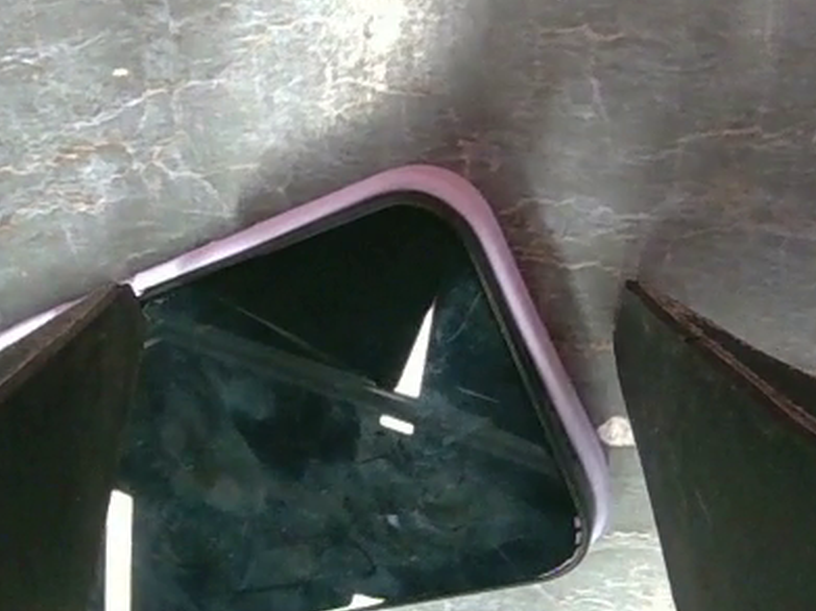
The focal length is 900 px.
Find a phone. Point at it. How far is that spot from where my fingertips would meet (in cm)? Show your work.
Where the fingertips would meet: at (376, 308), depth ≈ 14.9 cm
Phone: at (364, 466), depth ≈ 16.4 cm
Ahead = object depth - fingertip depth = 16.4 - 14.9 = 1.5 cm
Right of the fingertips ≈ -0.2 cm
Down from the fingertips ≈ 3.1 cm
Straight-line distance = sqrt(ahead^2 + right^2 + down^2) = sqrt(1.5^2 + (-0.2)^2 + 3.1^2) = 3.4 cm
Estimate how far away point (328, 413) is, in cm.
16.4
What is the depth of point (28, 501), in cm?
10.2
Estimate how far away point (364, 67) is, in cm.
15.4
